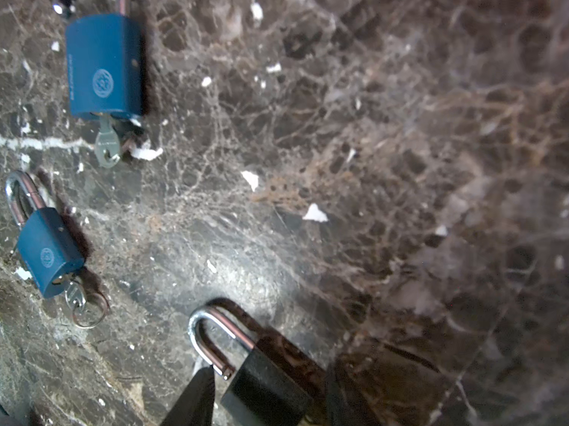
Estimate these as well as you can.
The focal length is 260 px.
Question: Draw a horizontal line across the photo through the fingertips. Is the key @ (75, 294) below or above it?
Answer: Above.

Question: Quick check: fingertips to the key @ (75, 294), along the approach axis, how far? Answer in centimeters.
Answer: 5.2 centimetres.

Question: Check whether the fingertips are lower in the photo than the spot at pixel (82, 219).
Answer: Yes.

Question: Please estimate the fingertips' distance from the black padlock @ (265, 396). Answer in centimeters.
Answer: 0.6 centimetres.

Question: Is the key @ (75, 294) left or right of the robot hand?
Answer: Left.

